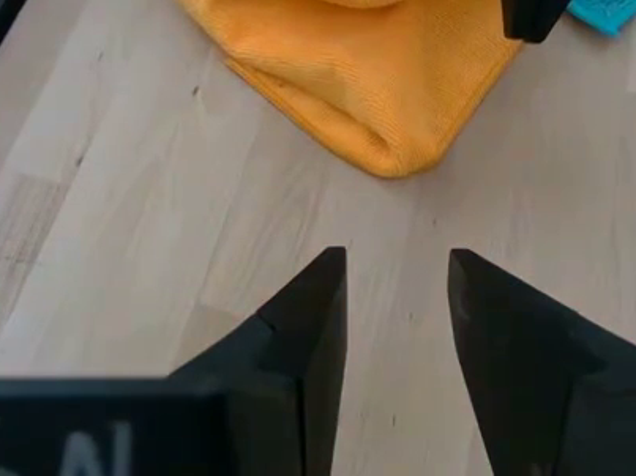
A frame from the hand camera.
Distance from the claw tips to the orange towel seen at (352, 24) is estimated at 20.2 centimetres.
